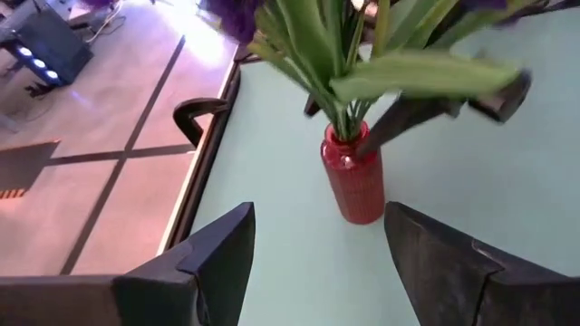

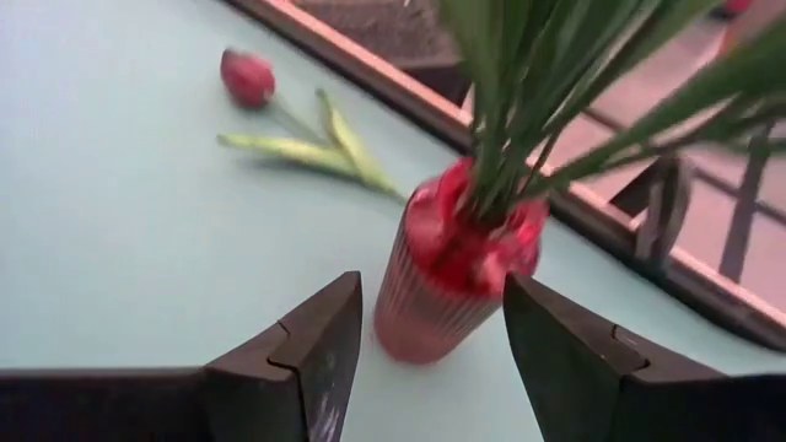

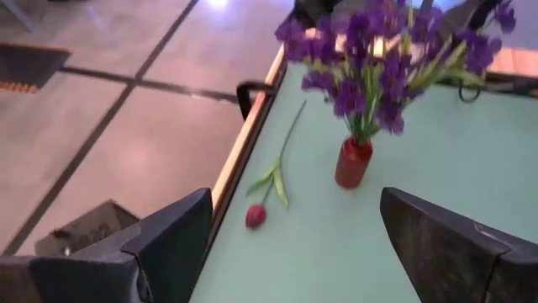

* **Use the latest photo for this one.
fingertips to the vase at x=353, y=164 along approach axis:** 32cm
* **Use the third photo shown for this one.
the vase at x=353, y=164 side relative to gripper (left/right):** Right
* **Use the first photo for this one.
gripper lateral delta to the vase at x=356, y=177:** Right by 4cm
